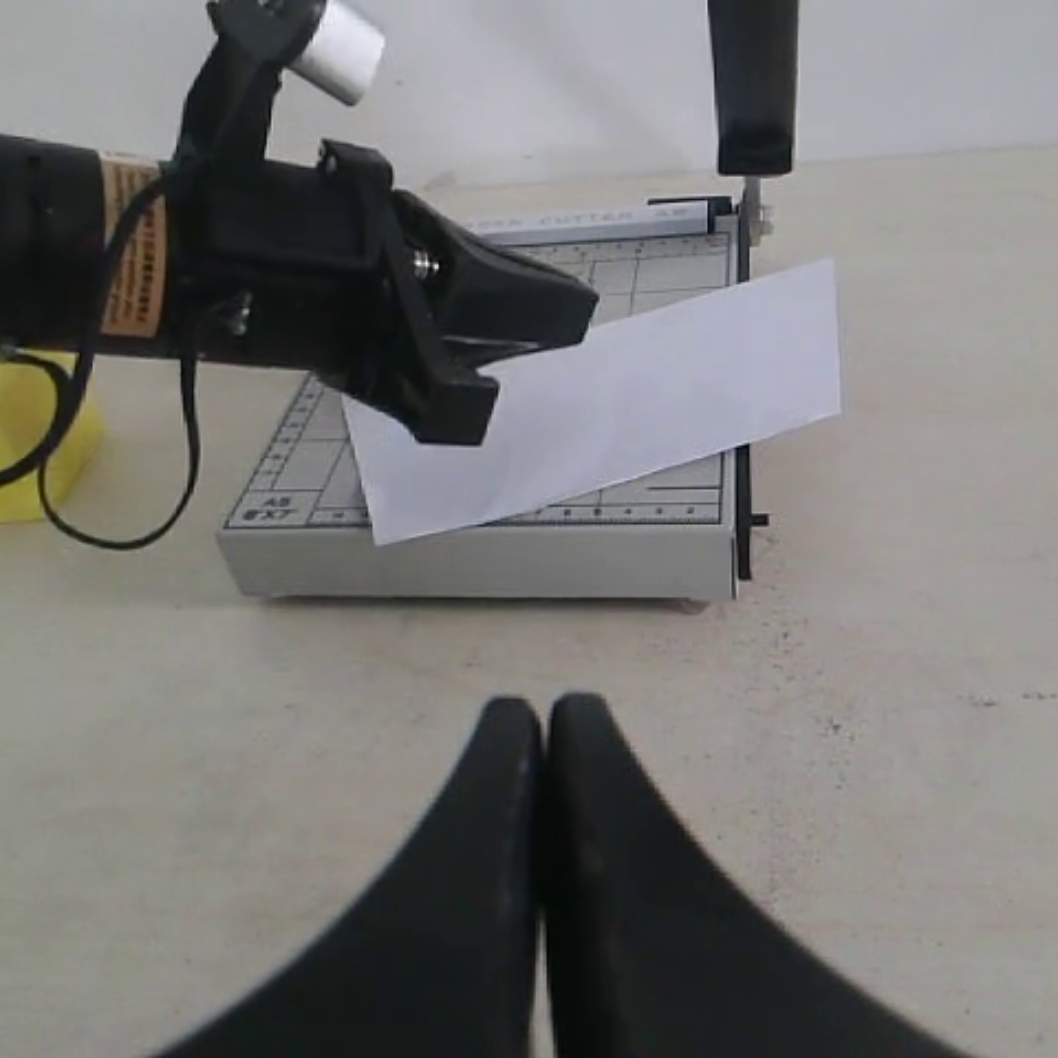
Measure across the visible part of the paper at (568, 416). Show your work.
True size ≈ 18.3 cm
Opposite edges: (361, 478), (839, 337)
Apparent size = √((839 − 361)² + (478 − 337)²) = 498 px
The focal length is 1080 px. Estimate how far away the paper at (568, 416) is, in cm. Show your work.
Distance from the camera = focal length × true size ÷ apparent size = 1080 × 18.3 ÷ 498 = 39.7 cm
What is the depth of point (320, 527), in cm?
37.0
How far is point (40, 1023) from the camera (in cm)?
28.5
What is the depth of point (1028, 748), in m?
0.306
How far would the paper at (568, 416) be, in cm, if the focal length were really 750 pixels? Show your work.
Distance from the camera = focal length × true size ÷ apparent size = 750 × 18.3 ÷ 498 = 27.6 cm
